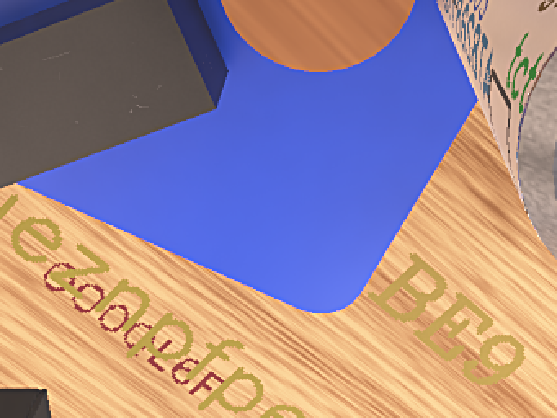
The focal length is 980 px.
What is the range offset of pixel <343, 106> behind pixel <536, 40>? Round it.
Answer: around 13 cm
What is the range offset of pixel <97, 355> behind pixel <350, 10>? Round it.
Answer: around 10 cm
What is the range offset of pixel <334, 288> behind the block at pixel <71, 80>? Round it.
Answer: around 6 cm
